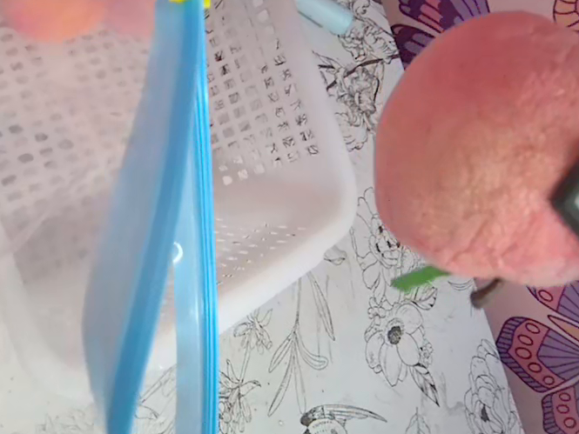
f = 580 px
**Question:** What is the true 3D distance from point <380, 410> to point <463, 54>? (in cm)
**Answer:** 44.2 cm

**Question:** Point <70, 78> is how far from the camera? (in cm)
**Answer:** 37.9 cm

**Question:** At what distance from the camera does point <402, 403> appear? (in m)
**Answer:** 0.596 m

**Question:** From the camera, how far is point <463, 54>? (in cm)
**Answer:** 17.6 cm

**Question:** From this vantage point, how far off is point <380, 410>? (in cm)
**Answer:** 57.1 cm

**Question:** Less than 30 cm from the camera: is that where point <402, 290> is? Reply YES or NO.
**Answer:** NO

